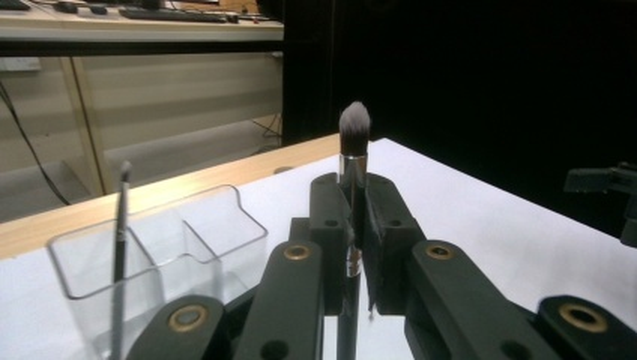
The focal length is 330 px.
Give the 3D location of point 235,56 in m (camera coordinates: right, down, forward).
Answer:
(-0.417, -0.614, 1.611)

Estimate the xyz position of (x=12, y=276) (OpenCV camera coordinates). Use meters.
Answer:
(-0.273, 0.086, 0.288)

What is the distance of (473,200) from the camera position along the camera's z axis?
51.1cm

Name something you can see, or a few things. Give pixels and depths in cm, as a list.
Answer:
- makeup brush (353, 180): 9.1 cm

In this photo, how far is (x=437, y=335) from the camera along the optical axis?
6.6 cm

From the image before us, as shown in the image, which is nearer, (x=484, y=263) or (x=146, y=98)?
(x=484, y=263)

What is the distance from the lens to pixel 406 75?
4.117 feet

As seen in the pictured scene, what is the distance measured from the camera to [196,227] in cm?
26.9

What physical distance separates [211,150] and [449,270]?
196.6cm

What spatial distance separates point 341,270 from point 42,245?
1.350 ft

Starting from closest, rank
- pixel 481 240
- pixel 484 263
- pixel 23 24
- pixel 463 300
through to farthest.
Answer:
pixel 463 300
pixel 484 263
pixel 481 240
pixel 23 24

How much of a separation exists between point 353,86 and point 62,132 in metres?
1.168

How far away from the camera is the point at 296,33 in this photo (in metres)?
1.342

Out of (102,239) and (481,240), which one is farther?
(481,240)

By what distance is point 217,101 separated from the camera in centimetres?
164.3

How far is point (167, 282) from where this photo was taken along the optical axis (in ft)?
0.663

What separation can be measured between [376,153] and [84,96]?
118.5 cm

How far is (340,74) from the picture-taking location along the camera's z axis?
1.512 m
